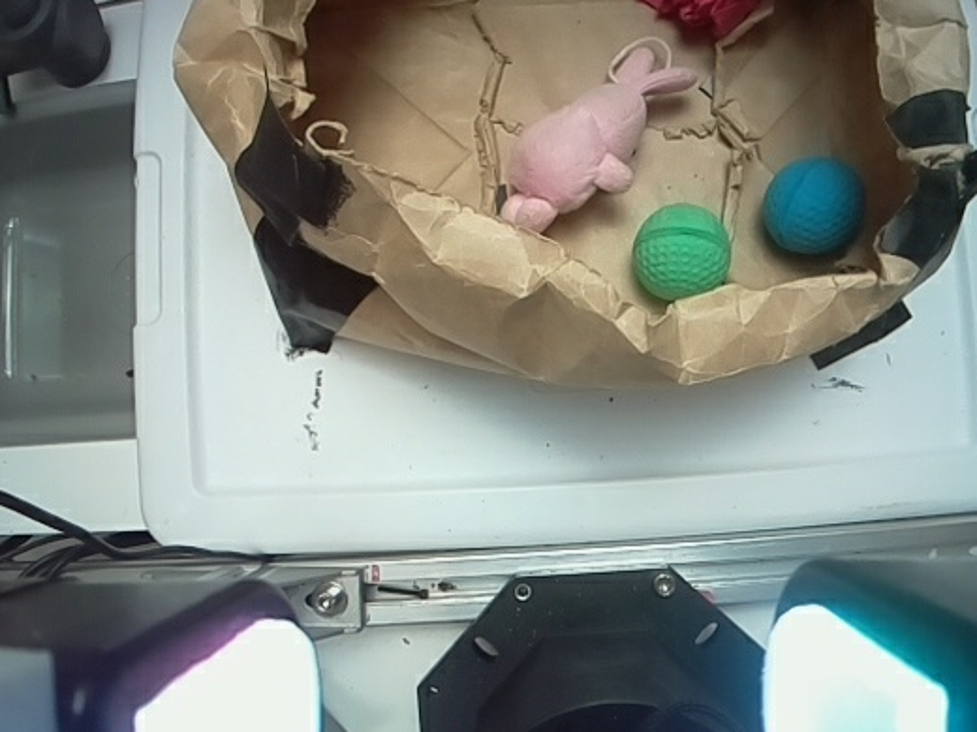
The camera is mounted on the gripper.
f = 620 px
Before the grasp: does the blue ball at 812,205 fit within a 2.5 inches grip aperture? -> yes
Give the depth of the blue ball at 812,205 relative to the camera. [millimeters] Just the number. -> 250
